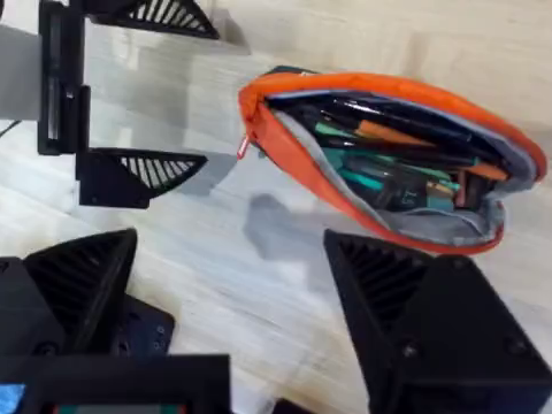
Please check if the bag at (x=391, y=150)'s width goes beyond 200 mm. no
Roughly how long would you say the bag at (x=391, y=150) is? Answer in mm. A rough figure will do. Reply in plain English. Measured end to end, the bag at (x=391, y=150) is approximately 210 mm.
